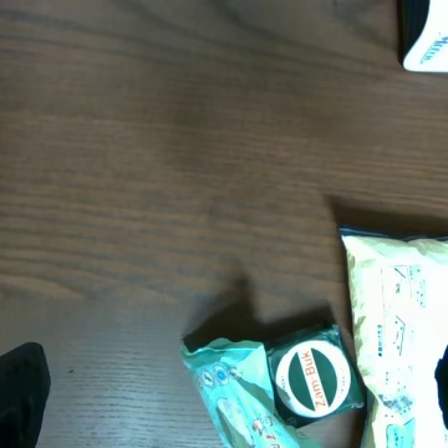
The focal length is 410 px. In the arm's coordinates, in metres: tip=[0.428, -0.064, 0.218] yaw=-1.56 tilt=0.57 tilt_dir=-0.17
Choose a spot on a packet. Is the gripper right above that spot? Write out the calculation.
Packet: at (426, 291)
Spot straight below the gripper: (204, 298)
Gap right in the picture ≈ 0.148 m
Gap up in the picture ≈ 0.008 m
Picture right, in the arm's axes = (cos(yaw), sin(yaw)) = (cos(-1.56), sin(-1.56)) = (0.011, -1.000)
Picture up, in the arm's axes = (-sin(yaw), cos(yaw)) = (1.000, 0.011)
Move = gap right × picture right + gap up × picture up = 0.148 × (0.011, -1.000) + 0.008 × (1.000, 0.011) = (0.010, -0.148) m
Goal = tip + move = (0.428, -0.064) + (0.010, -0.148) = (0.438, -0.212) m
Length of the move = √(0.010² + (-0.148)²) = 0.148 m
Lined up (within 0.02 m)? 0.148 ≥ 0.02, so no
